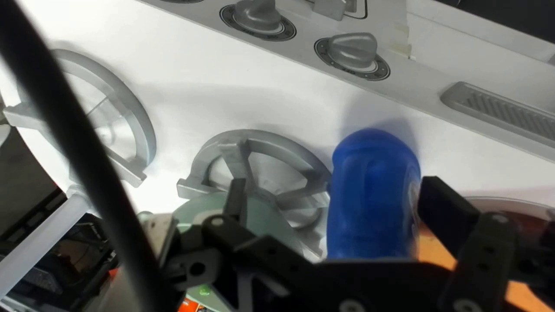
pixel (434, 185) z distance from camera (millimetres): 147
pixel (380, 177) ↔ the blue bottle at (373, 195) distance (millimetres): 12
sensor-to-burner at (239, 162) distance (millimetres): 238
